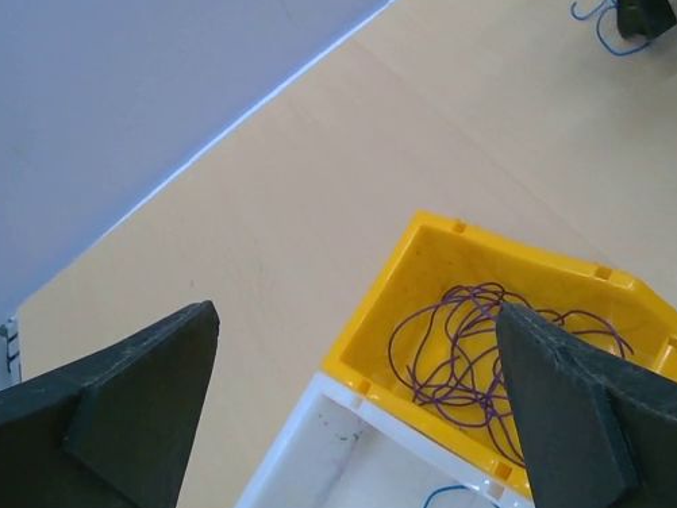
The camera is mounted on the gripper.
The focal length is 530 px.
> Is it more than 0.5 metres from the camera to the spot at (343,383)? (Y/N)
N
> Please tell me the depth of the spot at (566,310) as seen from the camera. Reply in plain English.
Maybe 0.315 metres.
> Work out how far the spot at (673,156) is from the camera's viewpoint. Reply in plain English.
It's about 0.354 metres away.
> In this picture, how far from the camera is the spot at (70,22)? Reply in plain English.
It's roughly 0.483 metres from the lens.
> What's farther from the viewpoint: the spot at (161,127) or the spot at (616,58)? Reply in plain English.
The spot at (161,127) is further.
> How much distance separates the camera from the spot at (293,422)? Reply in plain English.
About 0.310 metres.
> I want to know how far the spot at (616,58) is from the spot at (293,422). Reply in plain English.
Around 0.376 metres, point to point.
